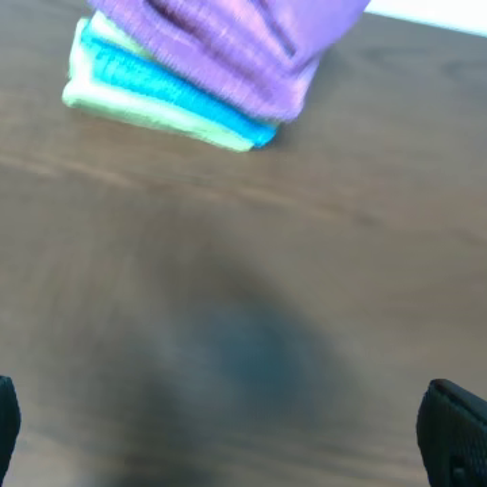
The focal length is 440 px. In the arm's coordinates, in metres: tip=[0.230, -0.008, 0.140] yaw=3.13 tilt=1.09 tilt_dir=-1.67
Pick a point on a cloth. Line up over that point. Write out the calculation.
Cloth: at (122, 87)
Where the gripper would land: below the picture
Offset right in the picture: about -0.052 m
Offset up in the picture: about 0.256 m
Picture right, in the arm's axes = (cos(yaw), sin(yaw)) = (cos(3.13), sin(3.13)) = (-1.000, 0.012)
Picture up, in the arm's axes = (-sin(yaw), cos(yaw)) = (-0.012, -1.000)
Move = offset right * picture right + offset up * picture up = -0.052 * (-1.000, 0.012) + 0.256 * (-0.012, -1.000) = (0.049, -0.257) m
New position = tip + move = (0.230, -0.008) + (0.049, -0.257) = (0.279, -0.265) m
Length of the move = sqrt(0.049^2 + (-0.257)^2) = 0.262 m
Lined up to begin with (within 0.02 m)? 0.262 >= 0.02, so no
